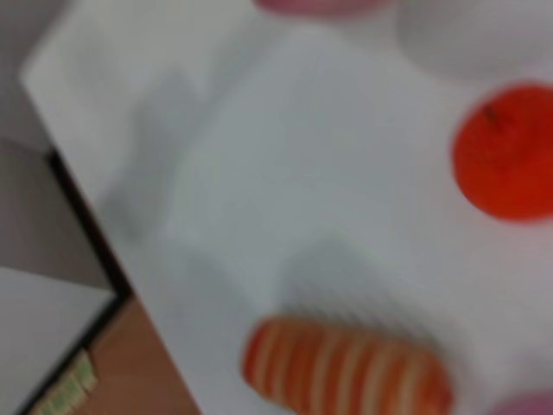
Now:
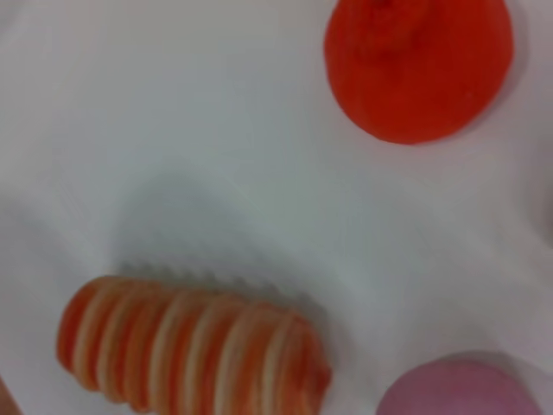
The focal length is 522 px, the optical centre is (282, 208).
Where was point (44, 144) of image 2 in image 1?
[228, 215]
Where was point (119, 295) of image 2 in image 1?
[288, 328]
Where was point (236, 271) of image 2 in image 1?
[375, 316]
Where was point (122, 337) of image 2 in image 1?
[292, 359]
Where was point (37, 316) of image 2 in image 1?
[220, 344]
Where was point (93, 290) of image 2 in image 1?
[269, 325]
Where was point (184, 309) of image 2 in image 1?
[338, 341]
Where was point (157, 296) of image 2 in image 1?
[317, 330]
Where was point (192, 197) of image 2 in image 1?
[340, 257]
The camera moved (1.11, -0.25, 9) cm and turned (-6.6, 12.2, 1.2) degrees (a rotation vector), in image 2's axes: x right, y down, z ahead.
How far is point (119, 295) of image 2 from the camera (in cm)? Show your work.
Match in image 1: (288, 328)
Lens distortion: small
Without the rotation = (288, 328) rotated by (6.6, -12.2, -1.2) degrees = (178, 269)
Parallax in x = 178 - 119 = 59 px
Pixels from centre = 178 - 282 = -104 px
Depth = (focal length * move right - pixels from centre * move ahead) / parallax = (522 * 1.11 - (-104) * 9) / 59 = (579.42 - (-936)) / 59 = 1515.42 / 59 = 25.7 cm
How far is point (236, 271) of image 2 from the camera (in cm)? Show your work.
Match in image 1: (375, 316)
Lens distortion: small
Without the rotation = (375, 316) rotated by (6.6, -12.2, -1.2) degrees = (264, 252)
Parallax in x = 264 - 236 = 28 px
Pixels from centre = 264 - 282 = -18 px
Depth = (focal length * move right - pixels from centre * move ahead) / parallax = (522 * 1.11 - (-18) * 9) / 28 = (579.42 - (-162)) / 28 = 741.42 / 28 = 26.5 cm
